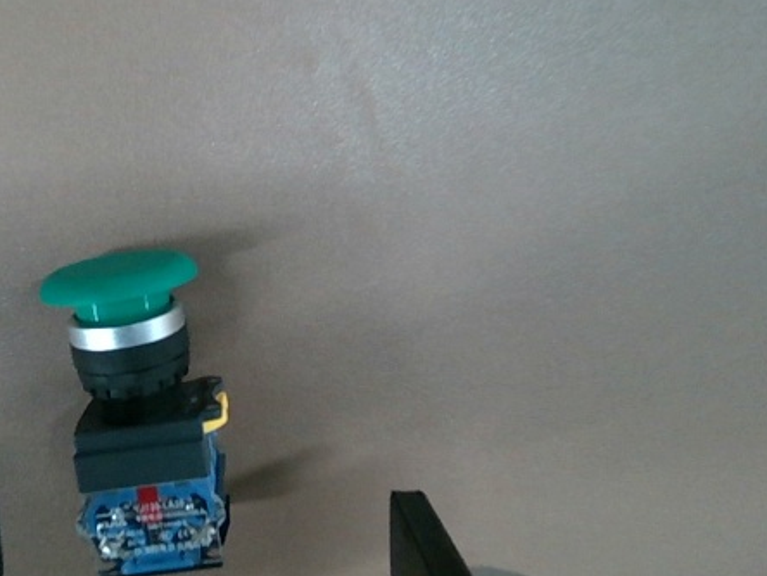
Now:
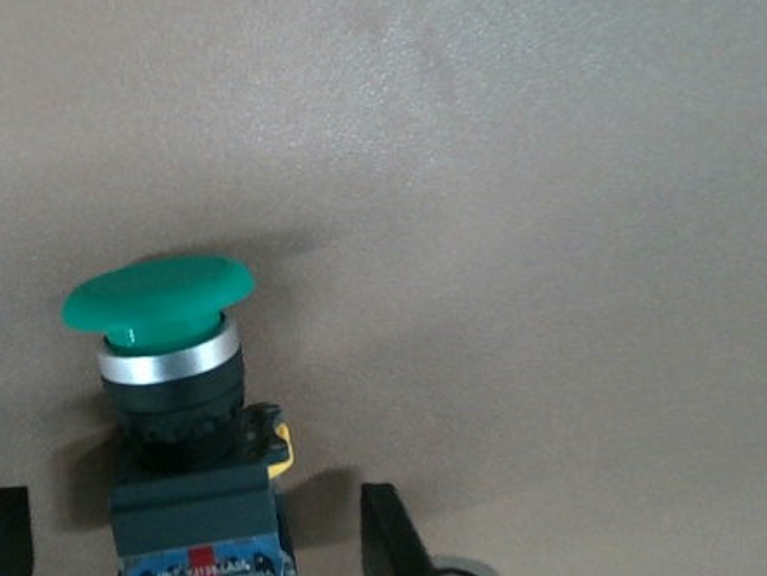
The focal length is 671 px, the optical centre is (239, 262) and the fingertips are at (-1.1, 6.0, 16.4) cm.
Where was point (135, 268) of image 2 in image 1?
[103, 258]
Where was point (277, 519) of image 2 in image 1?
[214, 468]
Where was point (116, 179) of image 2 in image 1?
[91, 183]
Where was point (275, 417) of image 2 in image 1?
[216, 386]
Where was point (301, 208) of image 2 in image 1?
[245, 212]
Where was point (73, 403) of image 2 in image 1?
[49, 369]
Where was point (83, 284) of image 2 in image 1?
[59, 269]
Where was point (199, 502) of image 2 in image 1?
[146, 449]
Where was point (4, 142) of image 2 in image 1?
out of view
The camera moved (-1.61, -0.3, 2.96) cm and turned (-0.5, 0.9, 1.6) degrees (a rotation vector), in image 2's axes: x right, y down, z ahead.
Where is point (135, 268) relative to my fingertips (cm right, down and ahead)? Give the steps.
In image 1: (103, 258)
Lens distortion: small
With the camera's turn undone = (103, 258) rotated by (0.5, -0.9, -1.6) degrees = (92, 256)
Disparity in x = 92 − 135 = -43 px
Pixels from centre = 92 − 239 = -147 px
Depth = (focal length × move right − pixels from centre × move ahead) ÷ disparity = (671 × (-1.61) − (-147) × 2.96) ÷ (-43) = (-1080.31 − (-435.12)) ÷ (-43) = -645.19 ÷ (-43) = 15.0 cm
Right of the camera = (x − centre x) × depth ÷ focal length = (135 − 239) × 15.0 ÷ 671 = -2.3 cm
Down from the camera = (y − centre y) × depth ÷ focal length = (268 − 262) × 15.0 ÷ 671 = 0.1 cm
From the fingertips = (right, down, depth) − fingertips = (-2.3, 0.1, 15.0) − (-1.1, 6.0, 16.4) = (-1.2, -5.9, -1.4) cm
Would the fingertips close on that exact spot? no
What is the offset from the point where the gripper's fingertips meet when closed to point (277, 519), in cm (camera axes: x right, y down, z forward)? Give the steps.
In image 1: (214, 468)
Lens distortion: small
With the camera's turn undone = (214, 468) rotated by (0.5, -0.9, -1.6) degrees = (209, 463)
Disparity in x = 209 − 277 = -68 px
Pixels from centre = 209 − 239 = -30 px
Depth = (focal length × move right − pixels from centre × move ahead) ÷ disparity = (671 × (-1.61) − (-30) × 2.96) ÷ (-68) = (-1080.31 − (-88.8)) ÷ (-68) = -991.51 ÷ (-68) = 14.6 cm
Right of the camera = (x − centre x) × depth ÷ focal length = (277 − 239) × 14.6 ÷ 671 = 0.8 cm
Down from the camera = (y − centre y) × depth ÷ focal length = (519 − 262) × 14.6 ÷ 671 = 5.6 cm
From the fingertips = (right, down, depth) − fingertips = (0.8, 5.6, 14.6) − (-1.1, 6.0, 16.4) = (1.9, -0.4, -1.8) cm
Would the fingertips close on that exact spot? yes
